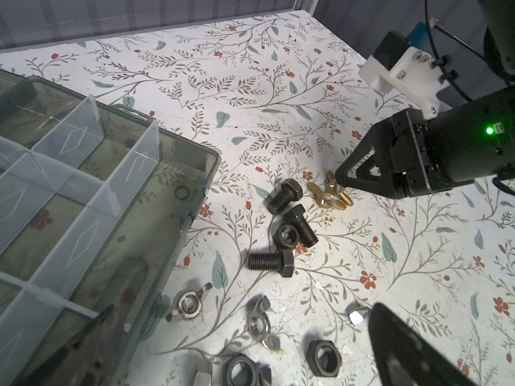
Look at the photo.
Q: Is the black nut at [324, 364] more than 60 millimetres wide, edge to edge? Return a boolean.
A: False
